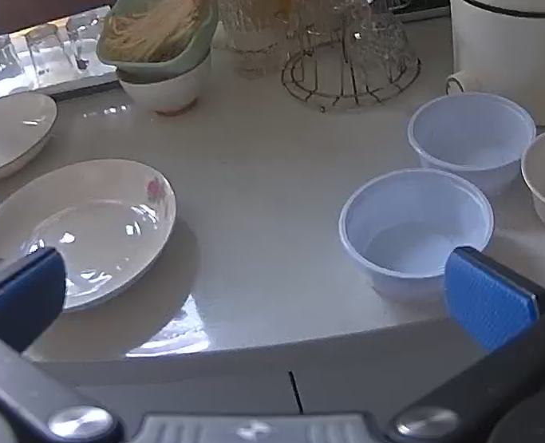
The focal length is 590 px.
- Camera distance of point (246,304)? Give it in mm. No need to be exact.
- about 480 mm
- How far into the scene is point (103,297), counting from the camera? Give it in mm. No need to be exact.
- about 463 mm
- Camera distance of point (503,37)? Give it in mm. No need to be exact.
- about 512 mm
